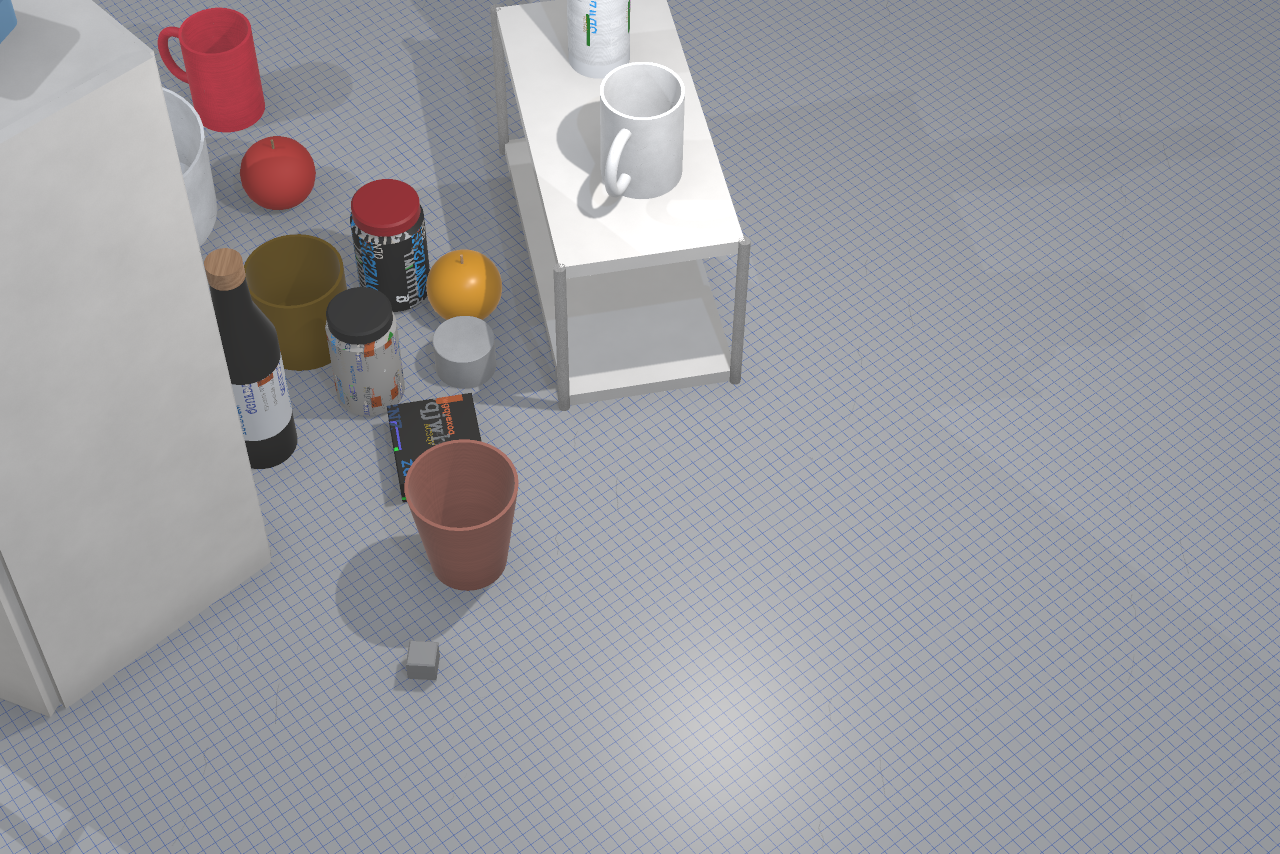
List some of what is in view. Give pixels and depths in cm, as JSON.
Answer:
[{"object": "cup", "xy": [463, 500], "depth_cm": 171.4}]

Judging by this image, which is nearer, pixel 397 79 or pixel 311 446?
pixel 311 446

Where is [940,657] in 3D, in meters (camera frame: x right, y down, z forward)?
(0.244, 0.187, 1.668)

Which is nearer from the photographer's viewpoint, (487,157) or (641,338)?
(641,338)

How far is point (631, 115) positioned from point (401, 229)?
23.1 centimetres

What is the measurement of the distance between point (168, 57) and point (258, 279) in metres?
0.326

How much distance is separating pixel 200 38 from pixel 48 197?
2.521 feet

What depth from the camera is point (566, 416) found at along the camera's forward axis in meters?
1.819

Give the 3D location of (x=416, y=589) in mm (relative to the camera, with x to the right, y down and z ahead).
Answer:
(-185, 135, 1704)

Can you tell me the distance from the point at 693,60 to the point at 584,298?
357mm

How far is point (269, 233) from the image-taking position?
6.410ft

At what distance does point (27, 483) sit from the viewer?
143.7 centimetres

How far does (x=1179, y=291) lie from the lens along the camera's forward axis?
1917 millimetres

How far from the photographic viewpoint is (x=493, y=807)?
1581 millimetres

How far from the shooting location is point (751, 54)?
211.6cm

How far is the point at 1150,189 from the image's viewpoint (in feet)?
6.560

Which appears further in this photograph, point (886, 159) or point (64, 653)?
point (886, 159)

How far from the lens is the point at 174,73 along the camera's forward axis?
204.7 cm
